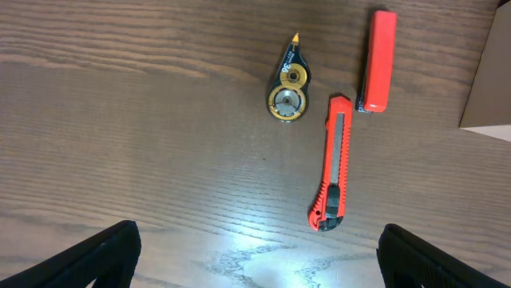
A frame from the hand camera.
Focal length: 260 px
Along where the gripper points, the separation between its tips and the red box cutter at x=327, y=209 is 15 cm.
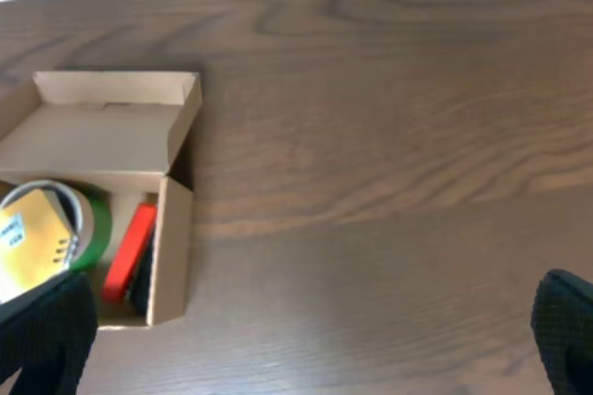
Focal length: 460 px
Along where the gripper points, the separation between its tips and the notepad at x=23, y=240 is 27 cm.
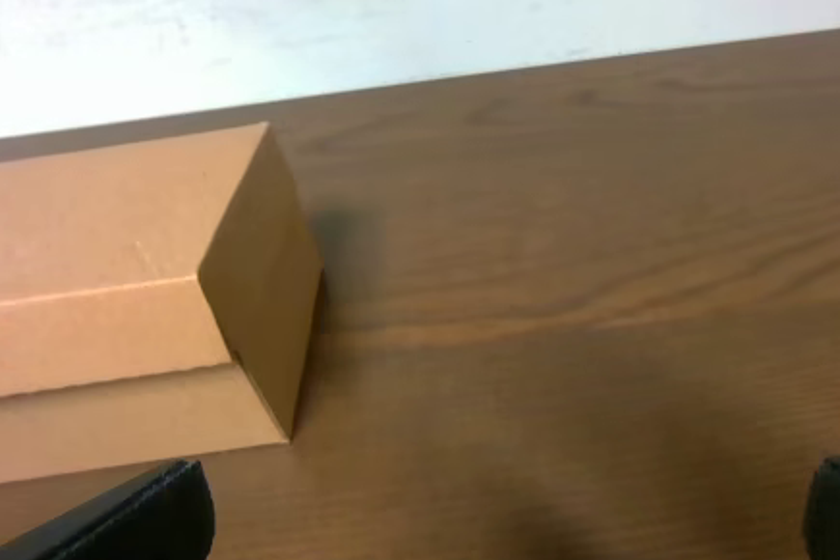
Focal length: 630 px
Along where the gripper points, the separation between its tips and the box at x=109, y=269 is 14 cm.
